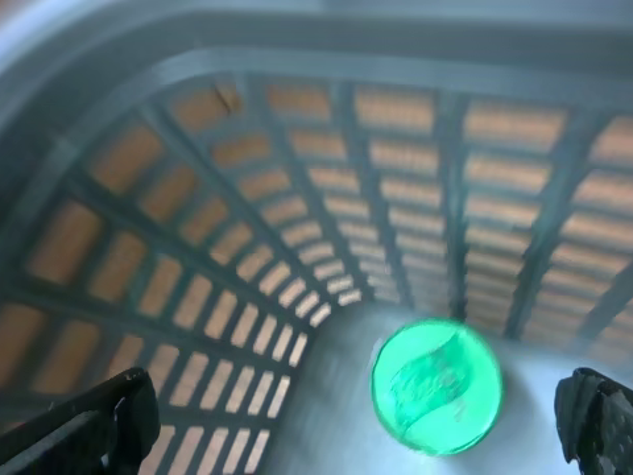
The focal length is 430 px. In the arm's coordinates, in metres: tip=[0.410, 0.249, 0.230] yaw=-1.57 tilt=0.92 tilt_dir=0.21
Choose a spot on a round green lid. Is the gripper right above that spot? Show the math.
Round green lid: pixel (437, 376)
Going straight down, the gripper lands at: (430, 414)
Error right in the image ≈ 0.004 m
Error up in the image ≈ 0.018 m
Image right, in the arm's axes = (cos(yaw), sin(yaw)) = (cos(-1.57), sin(-1.57)) = (0.001, -1.000)
Image up, in the arm's axes = (-sin(yaw), cos(yaw)) = (1.000, 0.001)
Move = error right * image right + error up * image up = 0.004 * (0.001, -1.000) + 0.018 * (1.000, 0.001) = (0.018, -0.004) m
Target = tip + move = (0.410, 0.249) + (0.018, -0.004) = (0.428, 0.245) m
Distance to move = sqrt(0.018^2 + (-0.004)^2) = 0.018 m
Lined up (within 0.02 m)? 0.018 < 0.02, so yes
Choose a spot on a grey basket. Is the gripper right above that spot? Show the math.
Grey basket: pixel (232, 166)
Going straight down, the gripper lands at: (430, 414)
Error right in the image ≈ -0.064 m
Error up in the image ≈ 0.091 m
Image right, in the arm's axes = (cos(yaw), sin(yaw)) = (cos(-1.57), sin(-1.57)) = (0.001, -1.000)
Image up, in the arm's axes = (-sin(yaw), cos(yaw)) = (1.000, 0.001)
Move = error right * image right + error up * image up = -0.064 * (0.001, -1.000) + 0.091 * (1.000, 0.001) = (0.091, 0.064) m
Target = tip + move = (0.410, 0.249) + (0.091, 0.064) = (0.501, 0.313) m
Distance to move = sqrt(0.091^2 + 0.064^2) = 0.111 m
Lined up (within 0.02 m)? 0.111 >= 0.02, so no
